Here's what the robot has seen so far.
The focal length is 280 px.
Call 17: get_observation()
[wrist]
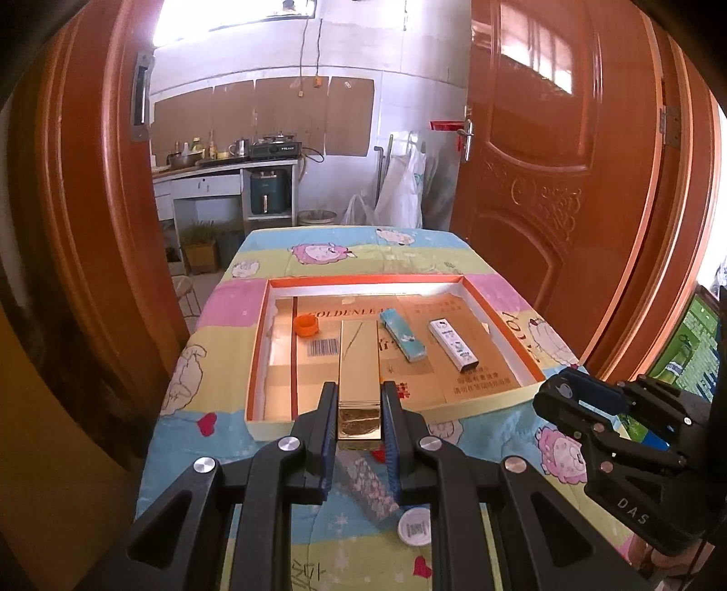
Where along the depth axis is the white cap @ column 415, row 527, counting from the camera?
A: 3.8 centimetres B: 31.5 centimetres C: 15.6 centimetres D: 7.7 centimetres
C
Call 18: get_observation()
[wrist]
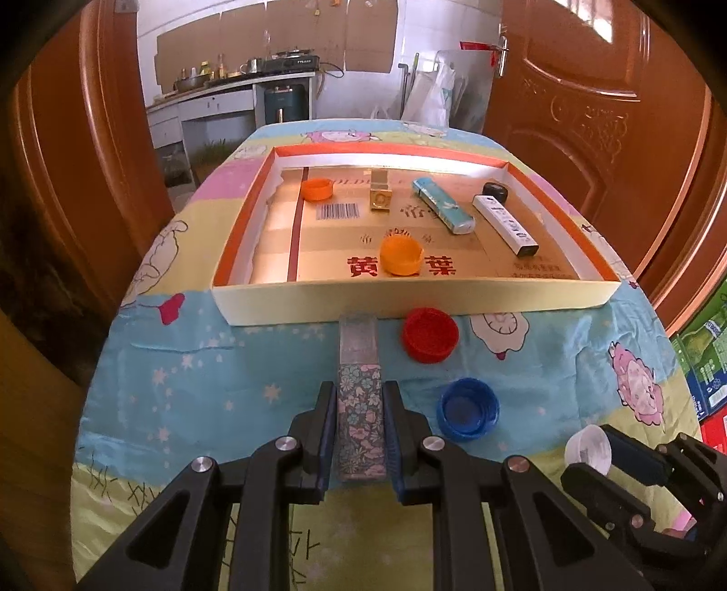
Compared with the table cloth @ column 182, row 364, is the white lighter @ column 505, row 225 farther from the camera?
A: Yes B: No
A
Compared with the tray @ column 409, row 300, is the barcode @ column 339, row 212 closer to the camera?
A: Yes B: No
B
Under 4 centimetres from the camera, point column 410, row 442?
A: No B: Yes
A
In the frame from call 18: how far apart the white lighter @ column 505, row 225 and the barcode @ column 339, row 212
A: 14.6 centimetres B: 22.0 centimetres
A
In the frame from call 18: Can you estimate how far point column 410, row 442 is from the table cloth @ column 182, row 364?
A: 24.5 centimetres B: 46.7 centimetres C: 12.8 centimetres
C
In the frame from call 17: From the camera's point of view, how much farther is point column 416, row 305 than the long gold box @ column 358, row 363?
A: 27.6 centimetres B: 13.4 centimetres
A
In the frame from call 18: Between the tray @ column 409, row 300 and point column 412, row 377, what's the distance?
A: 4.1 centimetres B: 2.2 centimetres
A
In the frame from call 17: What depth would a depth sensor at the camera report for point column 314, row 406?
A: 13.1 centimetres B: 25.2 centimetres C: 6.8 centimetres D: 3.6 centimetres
B
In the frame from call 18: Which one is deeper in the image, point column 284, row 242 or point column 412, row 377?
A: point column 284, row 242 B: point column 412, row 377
A
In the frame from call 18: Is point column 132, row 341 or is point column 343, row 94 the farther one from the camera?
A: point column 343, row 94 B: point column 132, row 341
A
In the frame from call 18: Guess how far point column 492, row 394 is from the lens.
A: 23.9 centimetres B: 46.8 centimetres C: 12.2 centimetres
C
